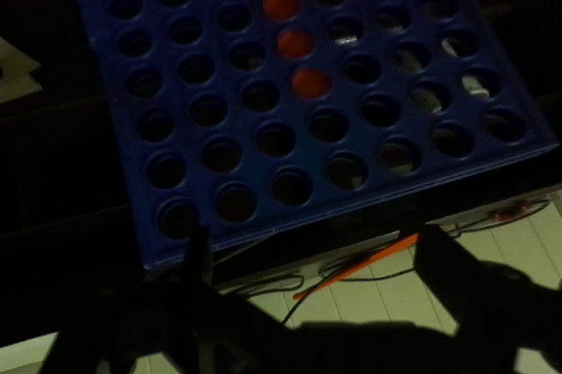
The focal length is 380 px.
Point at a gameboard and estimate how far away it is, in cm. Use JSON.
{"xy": [295, 111], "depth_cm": 24.4}
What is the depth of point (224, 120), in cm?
24.2
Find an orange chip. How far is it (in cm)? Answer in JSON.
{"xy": [311, 83], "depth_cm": 25.3}
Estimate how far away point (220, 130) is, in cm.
24.0
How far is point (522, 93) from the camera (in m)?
0.245
